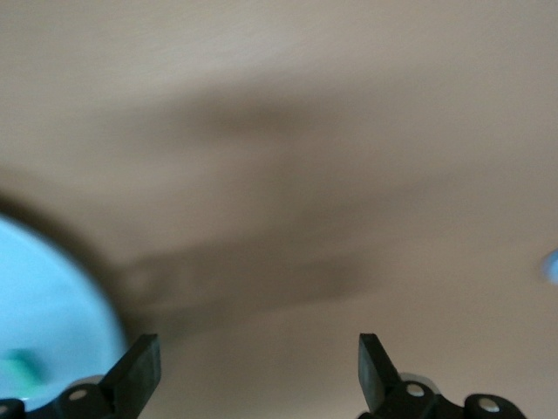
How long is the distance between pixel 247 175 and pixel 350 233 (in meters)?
0.075

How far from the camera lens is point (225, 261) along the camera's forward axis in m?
0.211

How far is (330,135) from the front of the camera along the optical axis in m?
0.191

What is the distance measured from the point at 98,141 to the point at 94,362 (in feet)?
0.461

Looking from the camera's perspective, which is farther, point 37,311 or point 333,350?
point 333,350

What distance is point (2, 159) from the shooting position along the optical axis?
0.175 metres

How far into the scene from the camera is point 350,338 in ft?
0.794

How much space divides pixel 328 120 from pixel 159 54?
0.307ft

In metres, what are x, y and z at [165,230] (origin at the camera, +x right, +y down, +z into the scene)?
(-0.069, 0.010, 0.199)

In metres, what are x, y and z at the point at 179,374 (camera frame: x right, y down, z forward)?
(-0.072, 0.114, 0.237)

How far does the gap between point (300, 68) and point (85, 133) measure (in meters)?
0.118

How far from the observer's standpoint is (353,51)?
0.177 meters

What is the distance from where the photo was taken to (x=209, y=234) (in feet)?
0.667

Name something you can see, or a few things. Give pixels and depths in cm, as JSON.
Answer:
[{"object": "blue plate", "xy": [44, 296], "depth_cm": 19.8}]

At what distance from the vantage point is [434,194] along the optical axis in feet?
0.692

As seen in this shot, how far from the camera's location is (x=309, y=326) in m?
0.235

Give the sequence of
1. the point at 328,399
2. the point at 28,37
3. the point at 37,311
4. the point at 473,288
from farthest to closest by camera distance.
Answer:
the point at 328,399 > the point at 473,288 > the point at 37,311 > the point at 28,37

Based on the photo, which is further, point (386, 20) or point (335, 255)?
point (335, 255)
